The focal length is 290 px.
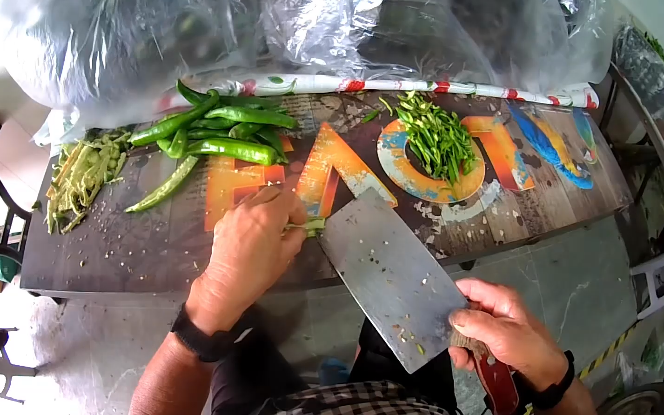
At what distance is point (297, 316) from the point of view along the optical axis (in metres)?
0.94

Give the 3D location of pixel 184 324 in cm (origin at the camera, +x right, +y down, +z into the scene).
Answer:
(-11.7, 9.6, 19.5)

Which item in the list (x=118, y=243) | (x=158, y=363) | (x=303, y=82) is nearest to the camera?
(x=158, y=363)

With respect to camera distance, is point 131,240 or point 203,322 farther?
point 131,240

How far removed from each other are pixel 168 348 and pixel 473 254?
330mm

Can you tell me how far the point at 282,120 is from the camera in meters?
0.34

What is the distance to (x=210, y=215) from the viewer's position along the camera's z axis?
31.1 cm

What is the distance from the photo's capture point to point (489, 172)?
35.1 centimetres

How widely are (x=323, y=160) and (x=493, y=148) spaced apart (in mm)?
253

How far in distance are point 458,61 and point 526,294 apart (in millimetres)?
1118

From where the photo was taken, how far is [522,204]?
1.083 ft

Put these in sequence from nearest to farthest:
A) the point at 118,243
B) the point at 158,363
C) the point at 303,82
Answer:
the point at 158,363, the point at 118,243, the point at 303,82

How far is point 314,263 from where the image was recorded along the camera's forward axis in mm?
290

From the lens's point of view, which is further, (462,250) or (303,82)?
(303,82)

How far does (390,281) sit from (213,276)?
0.530 feet

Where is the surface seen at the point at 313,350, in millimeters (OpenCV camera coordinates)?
(-56, 501, 913)

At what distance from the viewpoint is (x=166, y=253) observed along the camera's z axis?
28.7 centimetres

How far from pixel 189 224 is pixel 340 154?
0.20 m

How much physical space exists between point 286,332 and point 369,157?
0.79 m

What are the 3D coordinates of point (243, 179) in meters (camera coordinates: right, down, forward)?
(-0.106, -0.035, 0.334)

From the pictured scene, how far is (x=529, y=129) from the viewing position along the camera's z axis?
1.302ft

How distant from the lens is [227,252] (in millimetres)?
221

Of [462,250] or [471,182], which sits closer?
[462,250]
